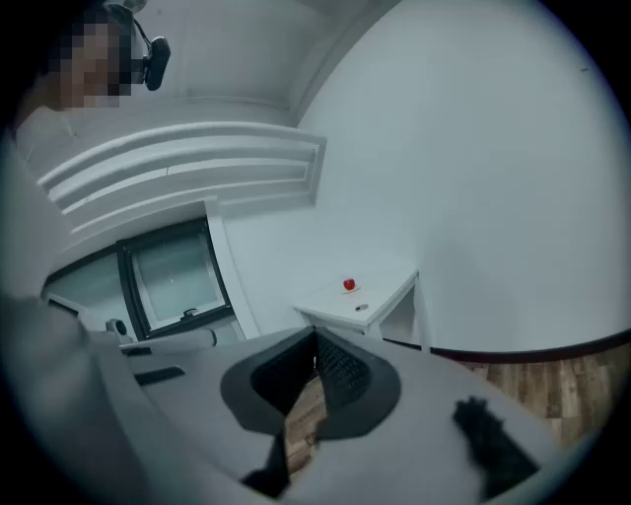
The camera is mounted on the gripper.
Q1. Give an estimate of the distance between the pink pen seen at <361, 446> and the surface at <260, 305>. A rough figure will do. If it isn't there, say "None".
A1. None

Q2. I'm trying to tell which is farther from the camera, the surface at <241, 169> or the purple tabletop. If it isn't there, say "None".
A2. None

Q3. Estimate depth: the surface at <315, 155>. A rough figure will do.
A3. It's roughly 133 centimeters from the lens.

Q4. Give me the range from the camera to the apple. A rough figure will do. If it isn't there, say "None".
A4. Estimated at 96 centimeters.

